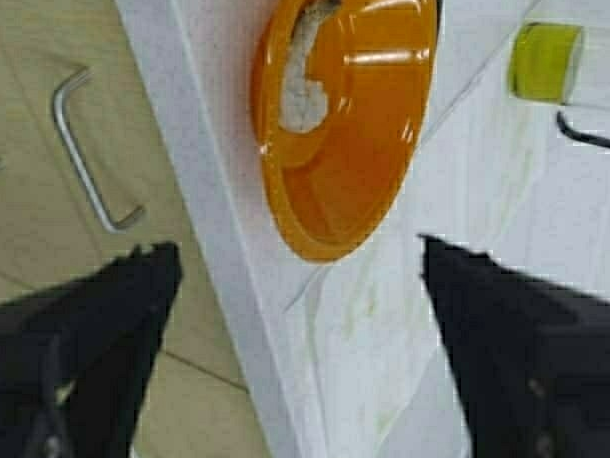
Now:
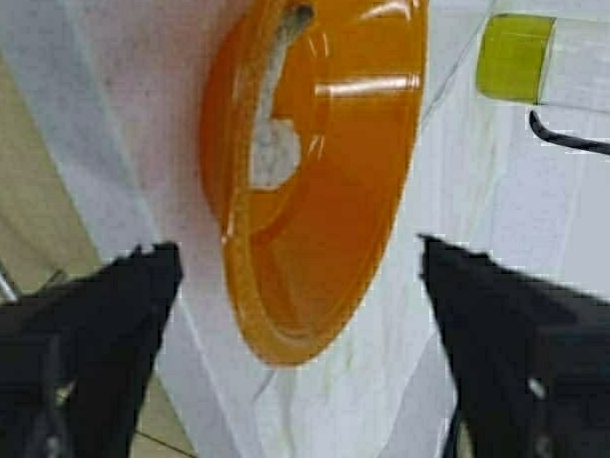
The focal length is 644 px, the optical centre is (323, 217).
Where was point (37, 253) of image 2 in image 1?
[123, 190]
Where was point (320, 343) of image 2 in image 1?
[336, 255]
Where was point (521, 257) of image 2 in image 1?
[558, 259]
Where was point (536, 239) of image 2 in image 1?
[573, 242]
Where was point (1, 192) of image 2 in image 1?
[101, 137]
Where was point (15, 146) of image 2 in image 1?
[115, 98]
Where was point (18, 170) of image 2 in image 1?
[115, 118]
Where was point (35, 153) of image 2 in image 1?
[129, 104]
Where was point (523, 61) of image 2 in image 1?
[551, 64]
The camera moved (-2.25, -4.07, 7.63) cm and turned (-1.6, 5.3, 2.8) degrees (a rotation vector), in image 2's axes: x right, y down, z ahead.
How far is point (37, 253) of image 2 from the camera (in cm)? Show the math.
Match in image 1: (123, 190)
Lens distortion: small
Without the rotation = (123, 190) rotated by (1.6, -5.3, -2.8) degrees = (54, 182)
Parallax in y = 182 - 253 = -71 px
Pixels from centre = 182 - 217 = -35 px
Depth = (focal length × move down - pixels from centre × move ahead) / parallax = (644 × (-4.07) - (-35) × 7.63) / (-71) = (-2621.08 - (-267.05)) / (-71) = -2354.03 / (-71) = 33.2 cm
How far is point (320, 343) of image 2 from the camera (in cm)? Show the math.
Match in image 1: (336, 255)
Lens distortion: small
Without the rotation = (336, 255) rotated by (1.6, -5.3, -2.8) degrees = (278, 238)
Parallax in y = 238 - 343 = -105 px
Pixels from centre = 238 - 217 = 21 px
Depth = (focal length × move down - pixels from centre × move ahead) / parallax = (644 × (-4.07) - 21 × 7.63) / (-105) = (-2621.08 - 160.23) / (-105) = -2781.31 / (-105) = 26.5 cm
